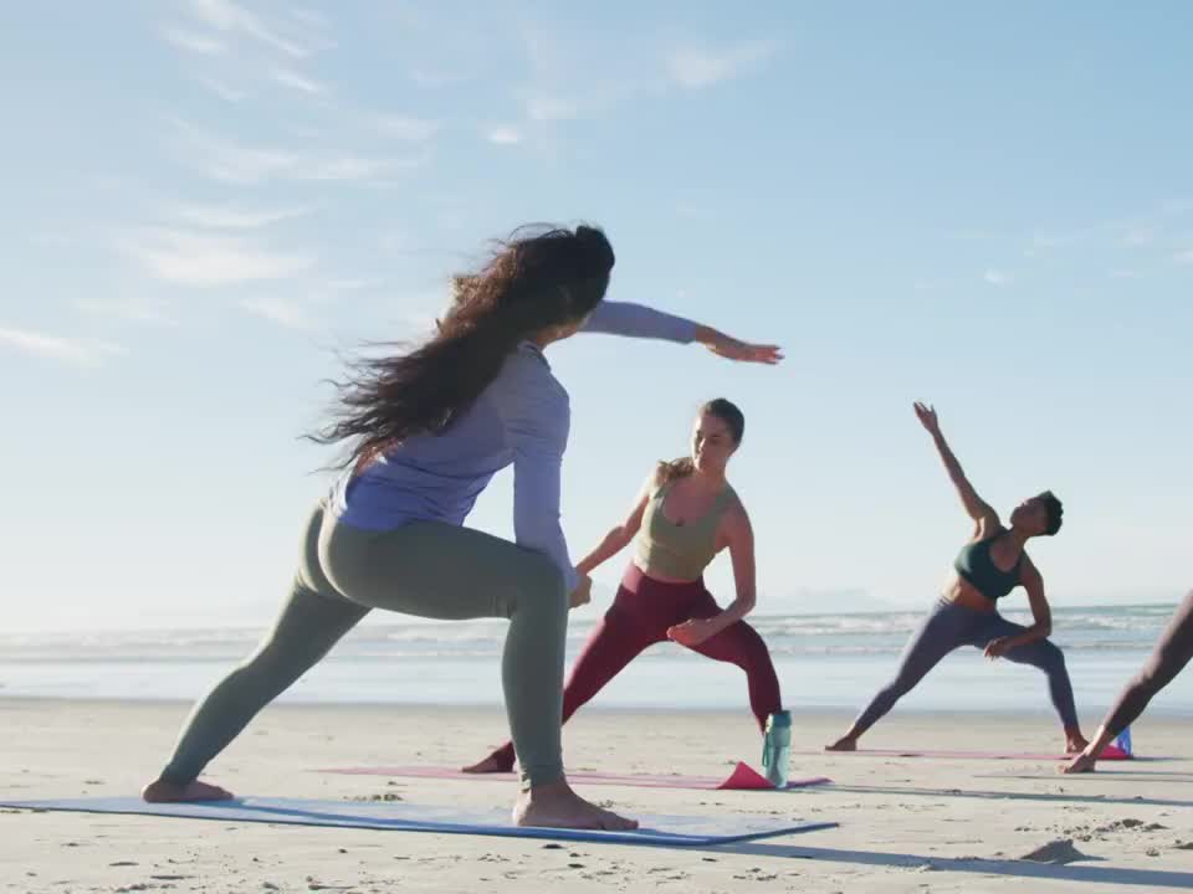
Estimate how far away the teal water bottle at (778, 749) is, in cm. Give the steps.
Edges: (781, 710), (776, 787)
Real span ≈ 30.4 cm
Span in the image = √((781 - 776)² + (787 - 710)²) = 77 px
Focal length ≈ 1760 px
Depth = focal length · real span / span in the image = 1760 · 30.4 / 77 = 694.9 cm
